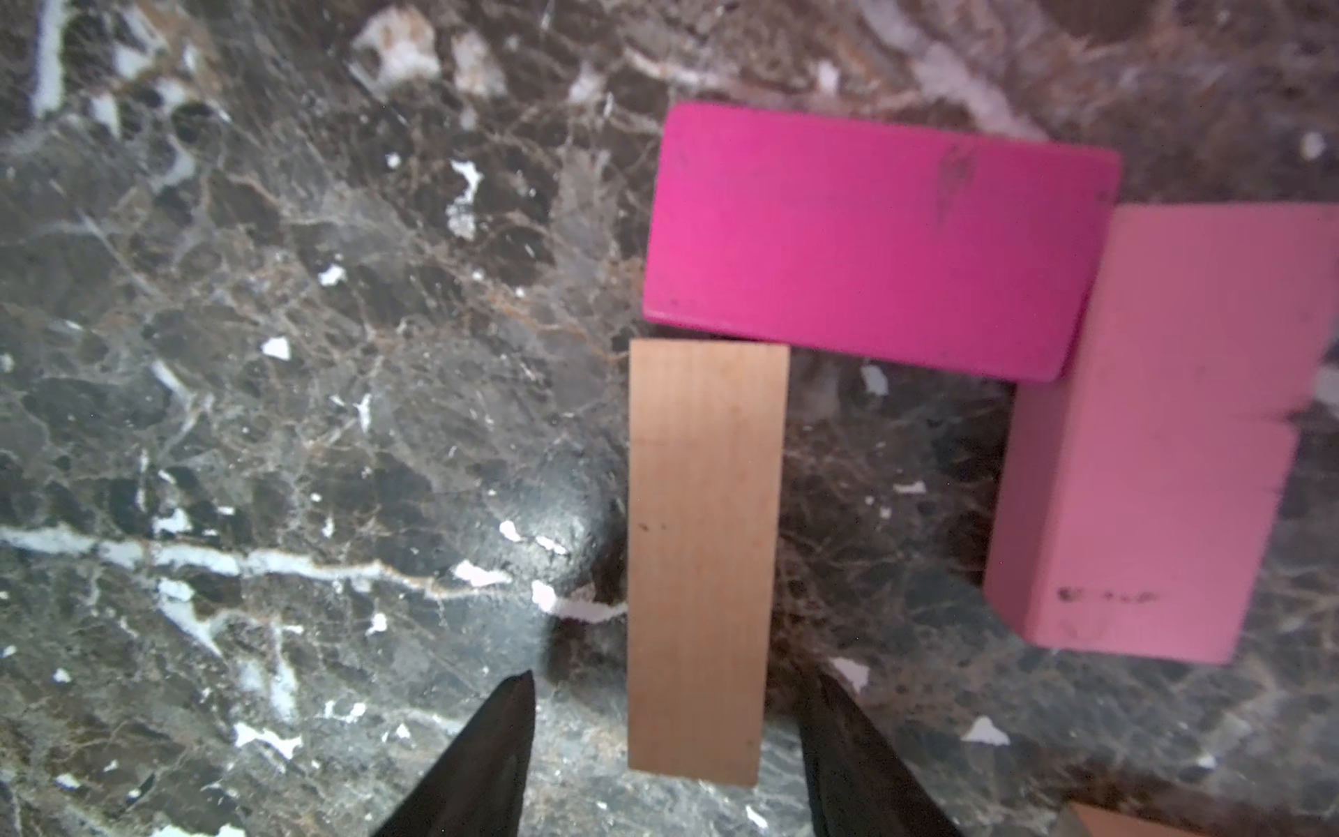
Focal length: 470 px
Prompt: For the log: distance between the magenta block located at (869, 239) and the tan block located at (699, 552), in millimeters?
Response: Straight-line distance, the magenta block located at (869, 239) to the tan block located at (699, 552): 51 millimeters.

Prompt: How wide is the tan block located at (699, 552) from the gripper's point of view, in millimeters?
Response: From the image, the width of the tan block located at (699, 552) is estimated at 25 millimeters.

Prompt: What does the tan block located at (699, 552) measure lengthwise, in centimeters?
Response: In the real world, the longest dimension of the tan block located at (699, 552) is about 7.4 centimeters.

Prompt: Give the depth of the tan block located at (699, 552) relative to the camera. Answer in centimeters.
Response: Looking through the camera, the tan block located at (699, 552) is about 7.8 centimeters away.

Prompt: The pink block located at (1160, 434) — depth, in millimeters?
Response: Along the camera's viewing axis, the pink block located at (1160, 434) is 65 millimeters out.

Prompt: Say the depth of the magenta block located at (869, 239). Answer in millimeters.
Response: From the viewpoint of this photo, the magenta block located at (869, 239) is 66 millimeters away.

